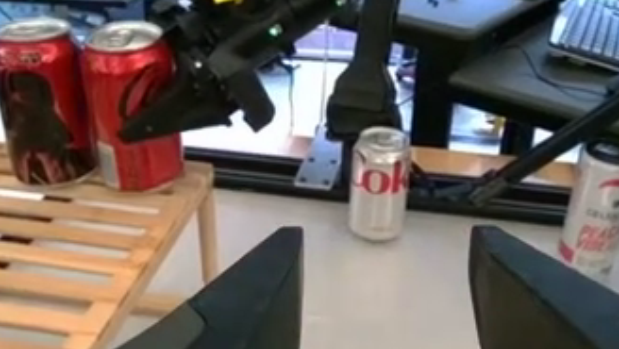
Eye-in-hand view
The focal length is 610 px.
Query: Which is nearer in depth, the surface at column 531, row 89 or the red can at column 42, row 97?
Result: That's the red can at column 42, row 97.
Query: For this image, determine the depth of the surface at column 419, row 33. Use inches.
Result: Roughly 39.8 in.
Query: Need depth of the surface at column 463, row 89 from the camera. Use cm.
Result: 100.2 cm, roughly.
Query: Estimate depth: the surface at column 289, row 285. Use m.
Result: 0.086 m or so.
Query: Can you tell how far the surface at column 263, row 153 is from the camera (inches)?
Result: Depth: 34.7 in.
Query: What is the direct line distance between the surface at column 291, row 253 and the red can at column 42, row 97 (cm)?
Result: Estimated: 40.3 cm.
